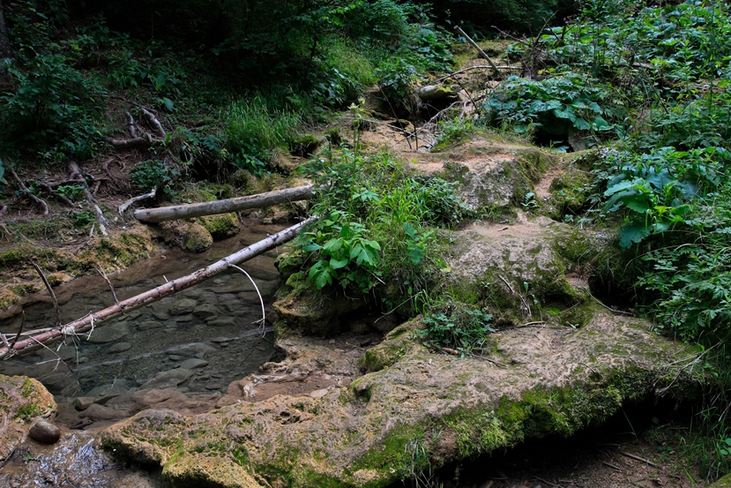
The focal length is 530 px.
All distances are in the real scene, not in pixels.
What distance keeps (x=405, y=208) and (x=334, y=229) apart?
0.63 m

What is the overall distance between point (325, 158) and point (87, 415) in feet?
10.6

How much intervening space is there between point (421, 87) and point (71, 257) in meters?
6.44

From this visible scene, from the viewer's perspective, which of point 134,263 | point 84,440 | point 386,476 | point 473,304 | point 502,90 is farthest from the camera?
point 502,90

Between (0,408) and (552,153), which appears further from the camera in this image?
(552,153)

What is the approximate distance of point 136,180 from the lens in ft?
23.0

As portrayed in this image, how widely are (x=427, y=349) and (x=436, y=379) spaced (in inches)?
15.6

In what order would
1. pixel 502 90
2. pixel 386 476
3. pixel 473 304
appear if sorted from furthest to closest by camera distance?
pixel 502 90, pixel 473 304, pixel 386 476

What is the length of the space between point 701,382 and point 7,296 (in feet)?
19.0

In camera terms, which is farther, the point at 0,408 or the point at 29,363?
the point at 29,363

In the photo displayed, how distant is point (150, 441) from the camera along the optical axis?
10.1 feet

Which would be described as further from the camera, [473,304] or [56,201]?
[56,201]

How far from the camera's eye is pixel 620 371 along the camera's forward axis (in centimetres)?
325

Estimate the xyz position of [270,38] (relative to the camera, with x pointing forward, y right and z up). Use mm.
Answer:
(8788, -1630, 3495)

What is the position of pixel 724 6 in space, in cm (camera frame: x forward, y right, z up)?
(675, 434, 290)

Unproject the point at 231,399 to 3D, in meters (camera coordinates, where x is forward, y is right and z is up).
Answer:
(3.68, -0.94, -1.08)

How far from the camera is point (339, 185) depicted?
204 inches

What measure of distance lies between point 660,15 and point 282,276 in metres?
6.10

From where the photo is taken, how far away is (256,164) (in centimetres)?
776

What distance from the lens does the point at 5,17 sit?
7.50m

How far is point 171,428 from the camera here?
316 centimetres

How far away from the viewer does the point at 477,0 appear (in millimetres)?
14059

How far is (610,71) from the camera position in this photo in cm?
681
